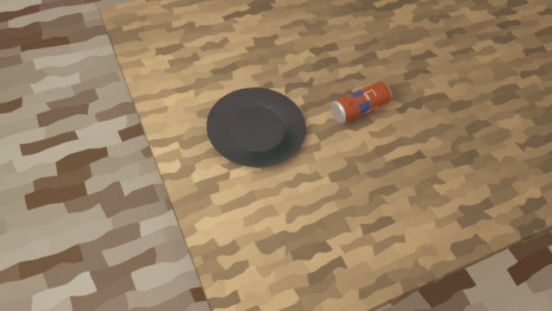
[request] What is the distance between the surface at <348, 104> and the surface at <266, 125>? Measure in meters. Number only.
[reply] 0.180
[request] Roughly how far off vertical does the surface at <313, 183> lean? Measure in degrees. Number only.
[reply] 90
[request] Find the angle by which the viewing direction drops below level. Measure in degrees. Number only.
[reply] 56
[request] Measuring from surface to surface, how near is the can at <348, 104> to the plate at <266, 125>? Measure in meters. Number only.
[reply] 0.064
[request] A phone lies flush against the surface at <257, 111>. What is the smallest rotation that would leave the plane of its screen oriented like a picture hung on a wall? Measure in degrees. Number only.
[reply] 90
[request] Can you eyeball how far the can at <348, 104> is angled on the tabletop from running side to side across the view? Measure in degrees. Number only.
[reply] 31
